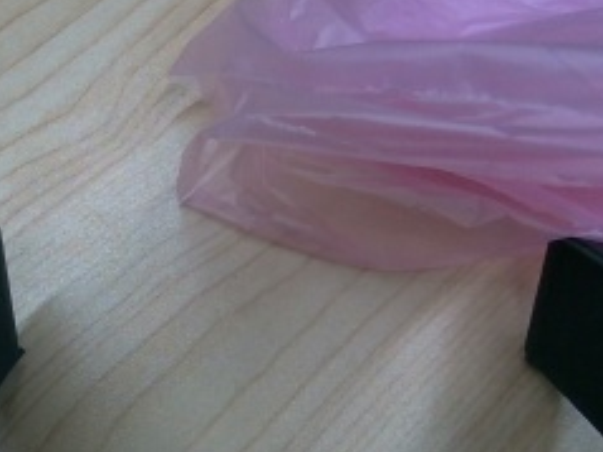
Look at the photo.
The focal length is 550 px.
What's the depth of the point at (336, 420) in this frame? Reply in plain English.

I'd say 9.3cm.

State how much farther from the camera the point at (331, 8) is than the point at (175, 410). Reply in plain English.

by 2.4cm

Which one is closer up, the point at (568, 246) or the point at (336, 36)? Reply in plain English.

The point at (568, 246), I think.

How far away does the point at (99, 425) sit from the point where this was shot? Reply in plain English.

That's 8.6cm.

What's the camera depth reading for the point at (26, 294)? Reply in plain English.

Its depth is about 9.4cm.

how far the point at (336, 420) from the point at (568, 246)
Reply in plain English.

Close to 4.5cm.

